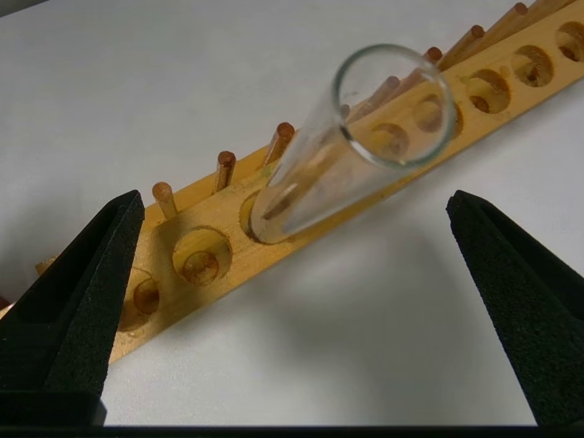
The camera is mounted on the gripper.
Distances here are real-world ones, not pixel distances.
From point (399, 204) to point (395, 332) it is 8 cm.
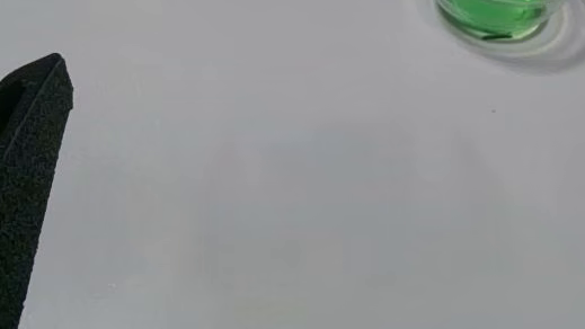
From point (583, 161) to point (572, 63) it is 6 cm.
